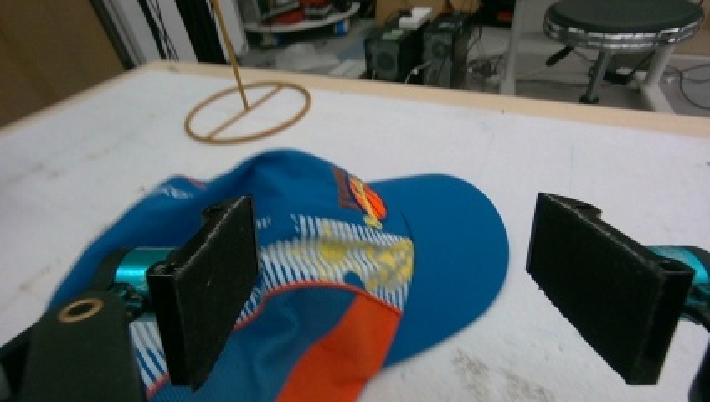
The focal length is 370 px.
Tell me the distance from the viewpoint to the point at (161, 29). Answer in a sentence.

The distance from the camera to the point at (161, 29) is 120.4 cm.

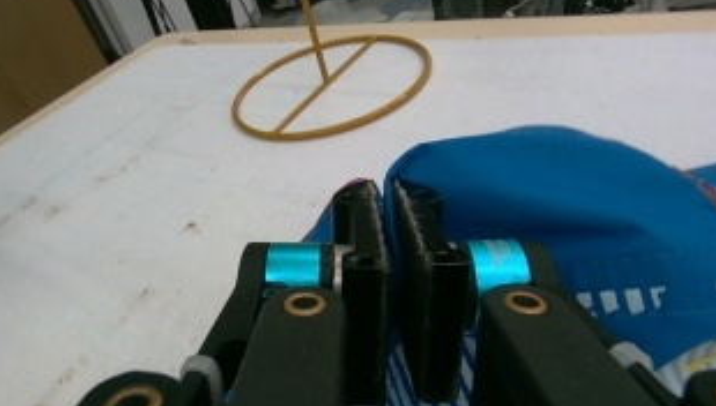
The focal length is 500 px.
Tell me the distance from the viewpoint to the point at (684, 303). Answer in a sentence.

The distance from the camera to the point at (684, 303) is 9.5 cm.

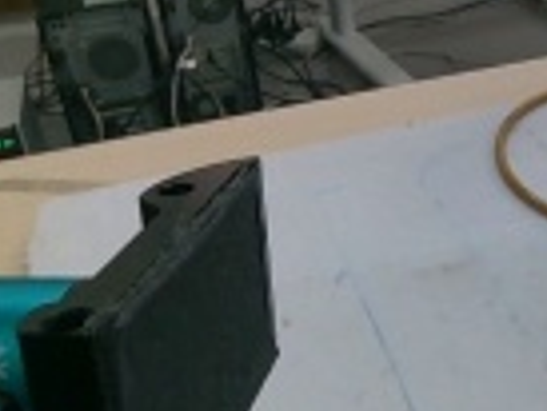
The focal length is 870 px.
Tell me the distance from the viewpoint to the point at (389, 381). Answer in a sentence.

The distance from the camera to the point at (389, 381) is 33.1 cm.

